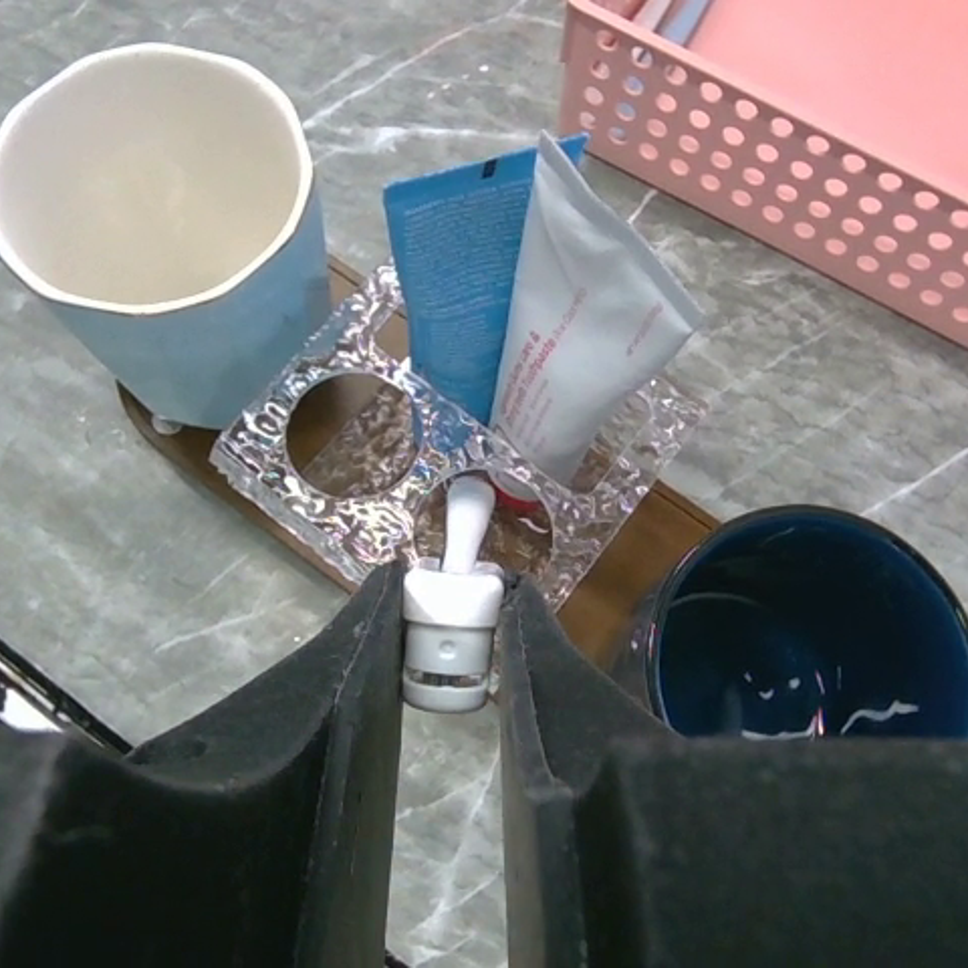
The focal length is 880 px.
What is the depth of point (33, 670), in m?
0.316
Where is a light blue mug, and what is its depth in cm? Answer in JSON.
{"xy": [136, 196], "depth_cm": 26.2}
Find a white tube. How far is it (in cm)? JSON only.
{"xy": [606, 317], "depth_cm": 18.8}
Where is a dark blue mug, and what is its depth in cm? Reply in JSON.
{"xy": [801, 640], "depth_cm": 29.5}
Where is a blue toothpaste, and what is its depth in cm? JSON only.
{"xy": [456, 210], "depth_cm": 19.2}
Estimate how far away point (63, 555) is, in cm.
32.9
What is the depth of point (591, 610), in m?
0.313
